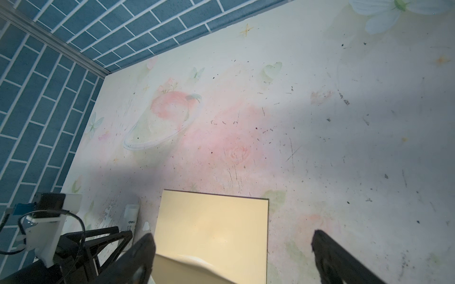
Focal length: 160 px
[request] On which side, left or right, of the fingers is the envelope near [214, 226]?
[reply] left
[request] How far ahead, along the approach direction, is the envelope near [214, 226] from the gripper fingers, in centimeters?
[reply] 12
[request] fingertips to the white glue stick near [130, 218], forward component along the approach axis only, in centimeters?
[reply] 18
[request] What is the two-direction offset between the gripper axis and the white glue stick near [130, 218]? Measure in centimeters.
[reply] left by 21, down by 19
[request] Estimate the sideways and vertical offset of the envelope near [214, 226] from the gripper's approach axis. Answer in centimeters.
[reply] left by 3, down by 14
